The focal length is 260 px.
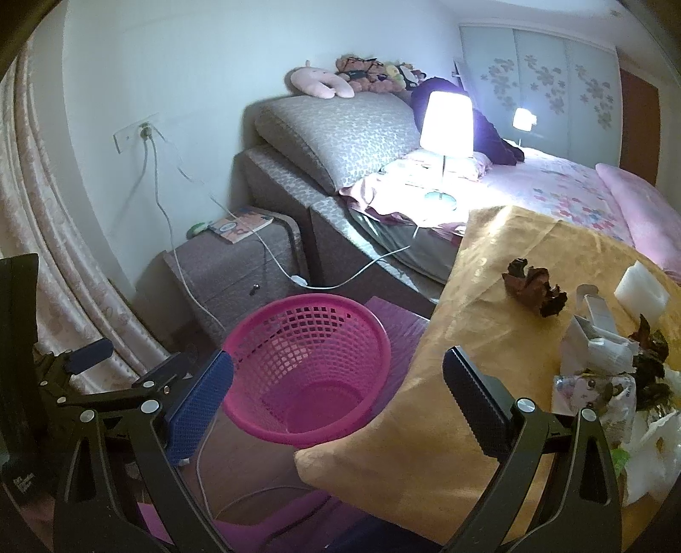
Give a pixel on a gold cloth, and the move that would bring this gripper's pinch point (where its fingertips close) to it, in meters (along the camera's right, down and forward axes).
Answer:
[481,306], offset (0.135, -0.011, 0.094)

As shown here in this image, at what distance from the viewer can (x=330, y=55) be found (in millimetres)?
1080

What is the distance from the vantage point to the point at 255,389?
341 mm

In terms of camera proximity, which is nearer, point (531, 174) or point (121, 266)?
point (121, 266)

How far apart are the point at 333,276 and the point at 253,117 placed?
79.8 cm

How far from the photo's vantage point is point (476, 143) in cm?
114.9

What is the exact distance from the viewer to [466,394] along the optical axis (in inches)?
3.30

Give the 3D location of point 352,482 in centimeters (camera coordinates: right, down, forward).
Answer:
(0.9, 13.8, 13.9)

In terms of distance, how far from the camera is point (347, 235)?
84.0cm

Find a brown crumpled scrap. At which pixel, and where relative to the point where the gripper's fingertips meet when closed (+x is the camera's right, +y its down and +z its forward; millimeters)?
(534, 287), offset (179, -30, 62)

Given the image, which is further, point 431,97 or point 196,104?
point 196,104

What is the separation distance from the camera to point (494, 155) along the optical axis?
113.2 cm

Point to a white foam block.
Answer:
(643, 289)

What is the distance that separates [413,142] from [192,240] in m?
1.131

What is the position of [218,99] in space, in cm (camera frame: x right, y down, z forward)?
(-49.5, -74.9, 81.3)

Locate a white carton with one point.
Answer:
(596,323)

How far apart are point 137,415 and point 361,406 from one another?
0.205 metres

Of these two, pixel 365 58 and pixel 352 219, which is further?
pixel 365 58

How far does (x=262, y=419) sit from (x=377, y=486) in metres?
0.231

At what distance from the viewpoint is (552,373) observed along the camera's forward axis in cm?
15.2

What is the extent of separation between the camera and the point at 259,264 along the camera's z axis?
0.859 metres
